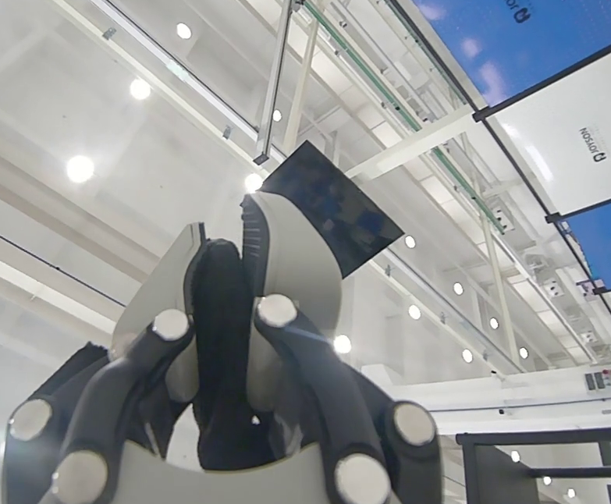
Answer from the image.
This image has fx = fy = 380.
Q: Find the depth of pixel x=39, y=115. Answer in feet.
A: 9.2 feet.
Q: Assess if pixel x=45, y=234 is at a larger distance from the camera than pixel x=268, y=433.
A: Yes.
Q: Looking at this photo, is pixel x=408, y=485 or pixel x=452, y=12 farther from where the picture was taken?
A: Pixel x=452, y=12.
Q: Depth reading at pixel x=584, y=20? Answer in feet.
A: 8.3 feet.
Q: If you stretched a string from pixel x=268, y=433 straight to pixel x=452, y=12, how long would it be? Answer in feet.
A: 10.2 feet.
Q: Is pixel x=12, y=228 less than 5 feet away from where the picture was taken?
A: No.
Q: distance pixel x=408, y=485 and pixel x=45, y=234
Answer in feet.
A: 11.4 feet.
